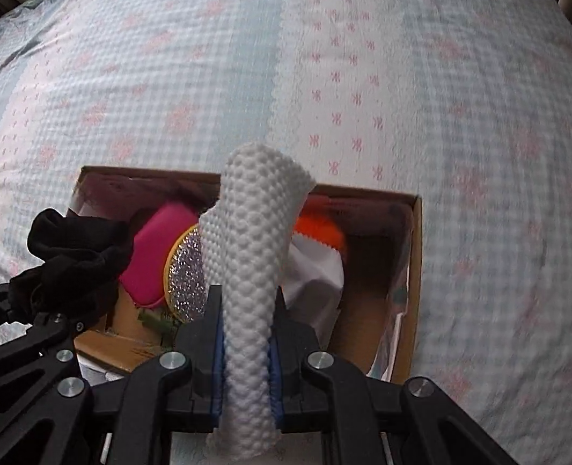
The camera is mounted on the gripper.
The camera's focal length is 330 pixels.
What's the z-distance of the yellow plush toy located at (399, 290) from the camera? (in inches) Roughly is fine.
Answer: no yellow plush toy visible
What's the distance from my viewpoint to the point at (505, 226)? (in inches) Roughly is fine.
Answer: approximately 11in
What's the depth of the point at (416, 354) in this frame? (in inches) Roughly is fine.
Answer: approximately 11in
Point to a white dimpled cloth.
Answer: (250, 292)
